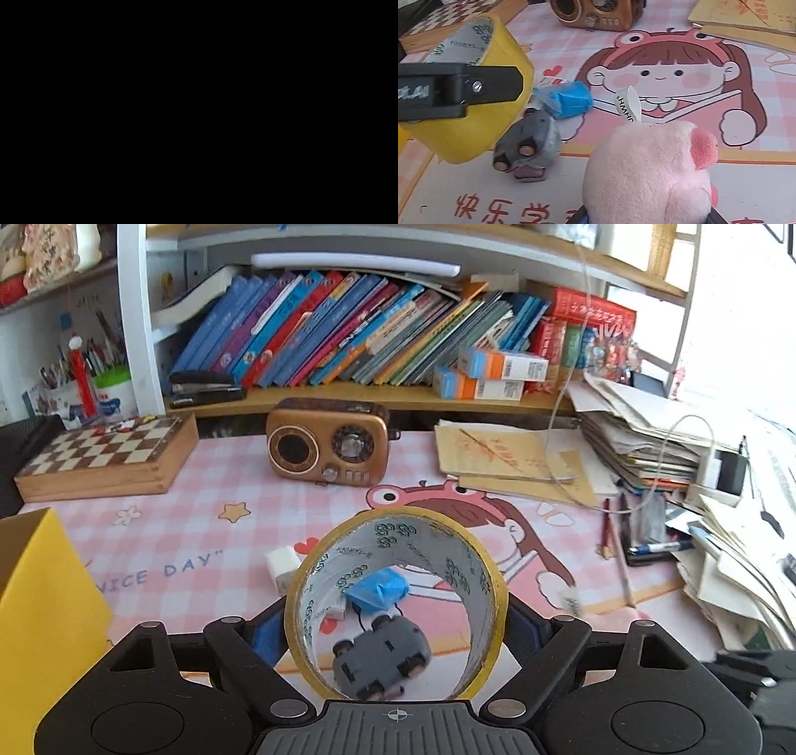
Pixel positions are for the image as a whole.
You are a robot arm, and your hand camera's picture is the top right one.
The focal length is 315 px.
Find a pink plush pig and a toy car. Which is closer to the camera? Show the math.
Pink plush pig: pixel (653, 194), depth: about 12.1 cm
Toy car: pixel (527, 144), depth: about 22.5 cm
Depths: 12.1 < 22.5
Answer: pink plush pig
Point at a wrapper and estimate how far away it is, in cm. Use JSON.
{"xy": [569, 100], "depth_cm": 29.0}
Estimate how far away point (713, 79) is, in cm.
31.9
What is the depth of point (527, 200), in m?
0.243
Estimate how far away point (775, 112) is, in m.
0.274
